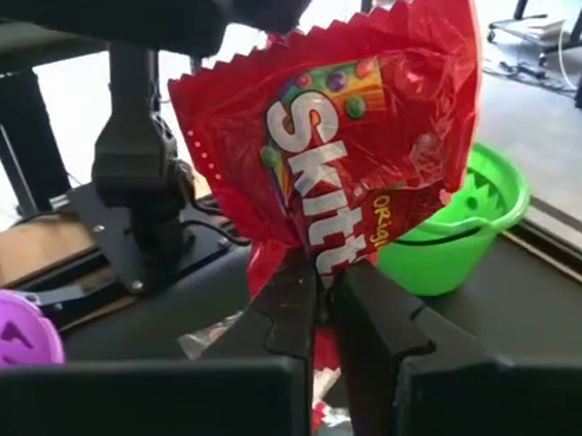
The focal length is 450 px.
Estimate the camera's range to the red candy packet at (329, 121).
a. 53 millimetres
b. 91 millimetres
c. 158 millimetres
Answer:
b. 91 millimetres
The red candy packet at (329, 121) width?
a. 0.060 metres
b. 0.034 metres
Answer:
a. 0.060 metres
